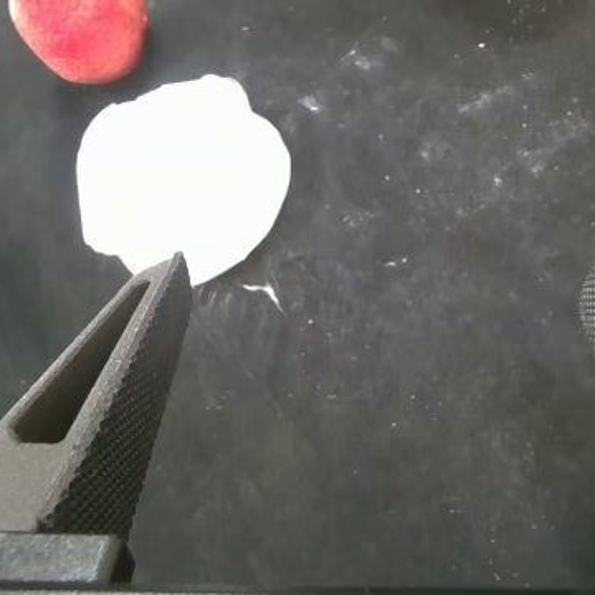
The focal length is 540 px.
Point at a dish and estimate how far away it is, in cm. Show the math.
Position in the image: (184, 179)
Opposite edges: (81, 223), (284, 144)
Size in pixels = sqrt((284 - 81)^2 + (223 - 144)^2) = 218 px
Real size ≈ 10.8 cm
Distance = focal length * real size / size in pixels = 540 * 10.8 / 218 = 26.8 cm
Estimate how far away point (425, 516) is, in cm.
20.1
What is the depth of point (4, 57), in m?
0.376
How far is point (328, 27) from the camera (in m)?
0.296
